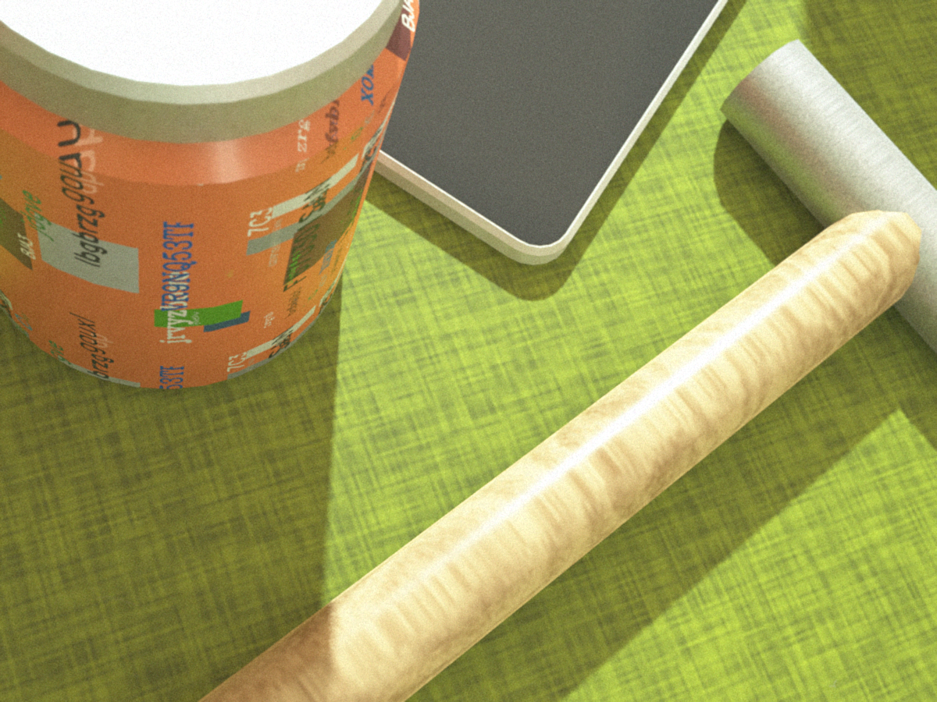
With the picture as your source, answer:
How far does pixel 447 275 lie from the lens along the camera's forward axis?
32.0cm

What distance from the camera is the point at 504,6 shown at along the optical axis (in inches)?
13.55

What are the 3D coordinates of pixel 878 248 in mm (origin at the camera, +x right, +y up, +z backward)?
(99, 25, -320)

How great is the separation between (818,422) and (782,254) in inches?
1.82

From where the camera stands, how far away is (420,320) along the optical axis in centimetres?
31.4

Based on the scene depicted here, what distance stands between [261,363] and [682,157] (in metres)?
0.13

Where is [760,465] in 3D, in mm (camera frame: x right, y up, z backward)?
(71, -28, -319)

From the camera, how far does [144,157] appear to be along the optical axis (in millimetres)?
204

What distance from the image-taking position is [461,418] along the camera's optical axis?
0.31 metres

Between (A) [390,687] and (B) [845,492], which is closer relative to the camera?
(A) [390,687]

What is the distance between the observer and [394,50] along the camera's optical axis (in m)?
0.22

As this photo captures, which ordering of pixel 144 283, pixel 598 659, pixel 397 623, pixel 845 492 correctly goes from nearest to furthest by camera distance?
pixel 144 283 < pixel 397 623 < pixel 598 659 < pixel 845 492

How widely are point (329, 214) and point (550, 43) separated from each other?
4.85 inches

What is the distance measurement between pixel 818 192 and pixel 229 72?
18.8 centimetres

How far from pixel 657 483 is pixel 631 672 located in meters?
0.04

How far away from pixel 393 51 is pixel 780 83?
0.477 feet

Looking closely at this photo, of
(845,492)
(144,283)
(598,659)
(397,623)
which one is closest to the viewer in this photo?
(144,283)

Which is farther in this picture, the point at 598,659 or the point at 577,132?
the point at 577,132

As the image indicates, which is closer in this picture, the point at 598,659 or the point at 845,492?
the point at 598,659

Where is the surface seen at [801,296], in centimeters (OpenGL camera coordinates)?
(7.8, 1.3, -31.0)

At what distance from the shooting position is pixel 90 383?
291 mm

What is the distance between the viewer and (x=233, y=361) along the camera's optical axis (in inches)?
11.13

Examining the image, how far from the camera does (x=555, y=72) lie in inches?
13.38
